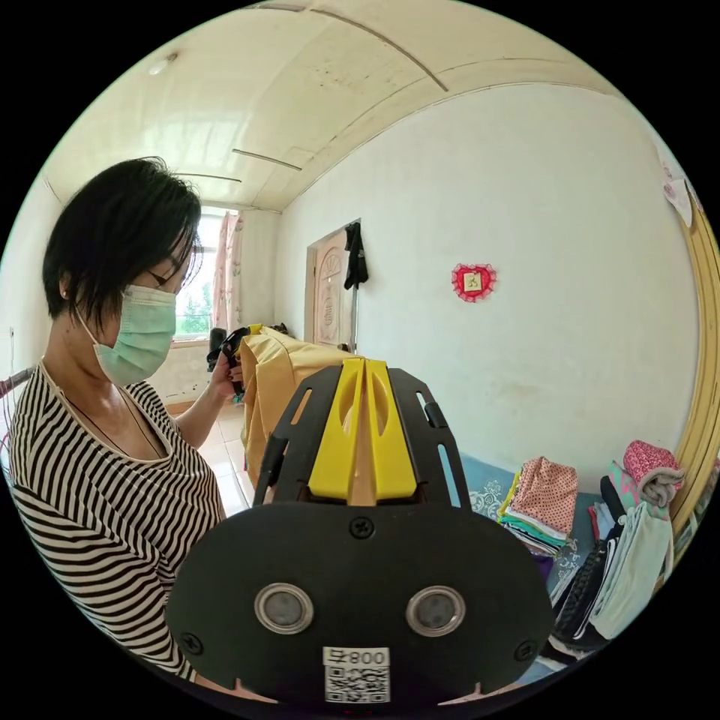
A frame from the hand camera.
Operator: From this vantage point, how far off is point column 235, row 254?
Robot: It's about 297.2 centimetres away.
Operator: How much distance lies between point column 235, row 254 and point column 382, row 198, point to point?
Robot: Approximately 273.3 centimetres.
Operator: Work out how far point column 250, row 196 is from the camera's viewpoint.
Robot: I'd say 265.0 centimetres.
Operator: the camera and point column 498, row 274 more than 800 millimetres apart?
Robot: yep
